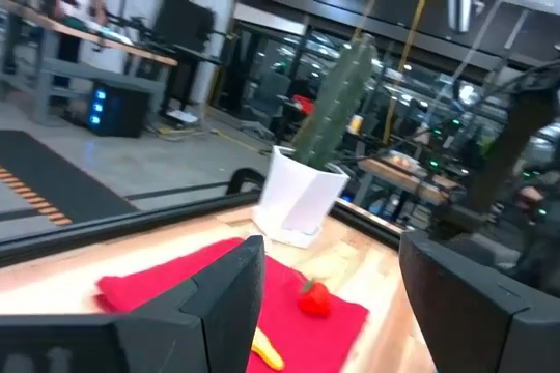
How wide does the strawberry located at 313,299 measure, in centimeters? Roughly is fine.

approx. 3 cm

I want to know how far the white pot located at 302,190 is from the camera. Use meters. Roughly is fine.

approx. 0.55 m

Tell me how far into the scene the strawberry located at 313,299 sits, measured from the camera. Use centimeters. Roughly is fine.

approx. 41 cm

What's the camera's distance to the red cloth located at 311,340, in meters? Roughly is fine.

approx. 0.38 m

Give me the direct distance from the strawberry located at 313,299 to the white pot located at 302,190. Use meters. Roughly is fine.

approx. 0.19 m

